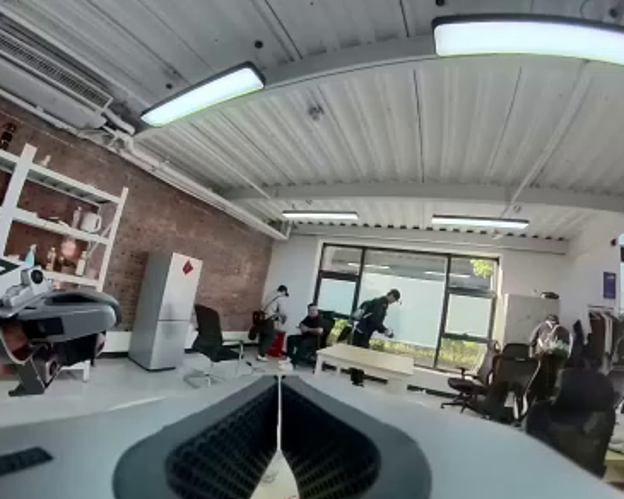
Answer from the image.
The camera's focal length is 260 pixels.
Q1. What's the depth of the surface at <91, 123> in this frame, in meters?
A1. 1.83 m.

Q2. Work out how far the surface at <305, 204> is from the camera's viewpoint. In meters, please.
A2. 4.43 m.

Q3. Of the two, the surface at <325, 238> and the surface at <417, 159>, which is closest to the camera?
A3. The surface at <417, 159>.

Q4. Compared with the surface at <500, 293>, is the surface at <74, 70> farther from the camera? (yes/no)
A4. No.

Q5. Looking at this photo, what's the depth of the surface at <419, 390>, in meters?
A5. 4.05 m.

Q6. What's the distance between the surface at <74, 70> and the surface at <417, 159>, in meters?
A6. 3.26 m.

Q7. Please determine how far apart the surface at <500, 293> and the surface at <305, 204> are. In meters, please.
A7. 3.71 m.

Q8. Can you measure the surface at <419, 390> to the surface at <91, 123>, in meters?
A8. 5.82 m.

